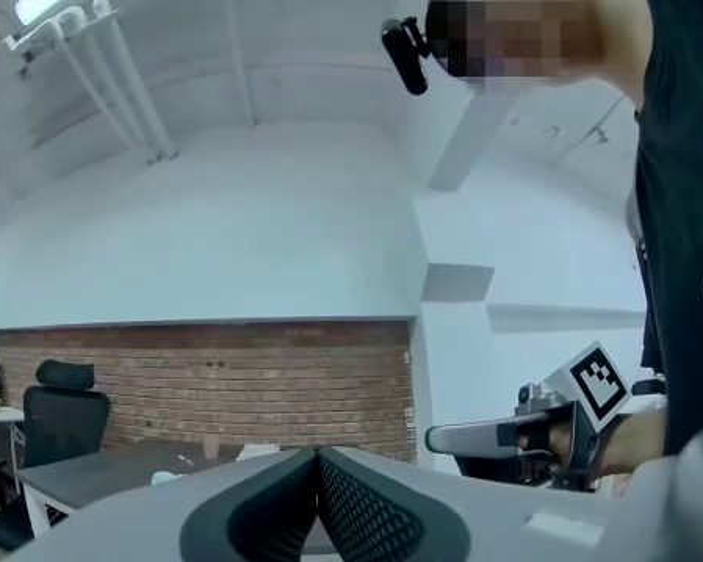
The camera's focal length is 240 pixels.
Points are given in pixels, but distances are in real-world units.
As the crow flies, the spot at (105, 354) to the spot at (450, 418) is 2.09 m.
The vector from the spot at (374, 241) to the spot at (420, 340) has a length of 0.62 m.
Measured from the camera, the spot at (105, 354) is 1.01 m away.
